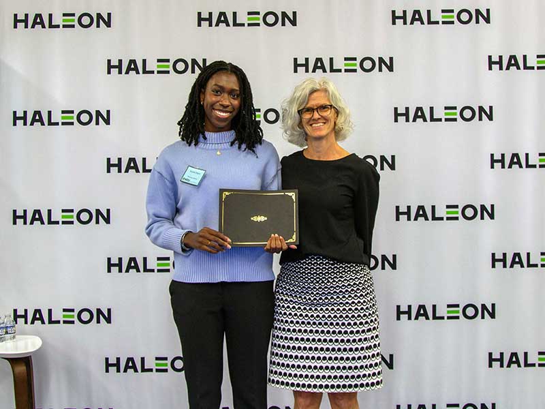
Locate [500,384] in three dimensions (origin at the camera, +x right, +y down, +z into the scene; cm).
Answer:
(126, 99, 311)

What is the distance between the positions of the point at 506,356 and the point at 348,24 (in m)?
2.02

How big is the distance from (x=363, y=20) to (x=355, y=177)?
1.34 m

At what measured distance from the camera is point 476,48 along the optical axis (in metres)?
3.10

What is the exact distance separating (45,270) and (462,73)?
8.35ft

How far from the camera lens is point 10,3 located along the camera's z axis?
314 cm

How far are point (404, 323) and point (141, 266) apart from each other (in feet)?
4.87

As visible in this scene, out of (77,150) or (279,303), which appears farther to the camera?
(77,150)

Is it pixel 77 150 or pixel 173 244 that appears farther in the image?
pixel 77 150

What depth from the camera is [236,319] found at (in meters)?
1.98

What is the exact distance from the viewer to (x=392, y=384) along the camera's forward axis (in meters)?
3.12

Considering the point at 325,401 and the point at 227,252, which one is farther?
the point at 325,401

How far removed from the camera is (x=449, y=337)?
3.10 meters

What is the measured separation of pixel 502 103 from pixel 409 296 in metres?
1.18

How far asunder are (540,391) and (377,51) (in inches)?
81.9

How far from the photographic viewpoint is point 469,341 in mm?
3096

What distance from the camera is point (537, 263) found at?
3090 millimetres

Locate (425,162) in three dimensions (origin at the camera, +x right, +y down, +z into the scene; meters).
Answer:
(0.84, -0.23, 3.10)

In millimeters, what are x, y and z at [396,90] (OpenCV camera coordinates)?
(683, -627, 3102)

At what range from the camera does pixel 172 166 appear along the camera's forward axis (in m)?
2.05

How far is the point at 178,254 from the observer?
2053mm
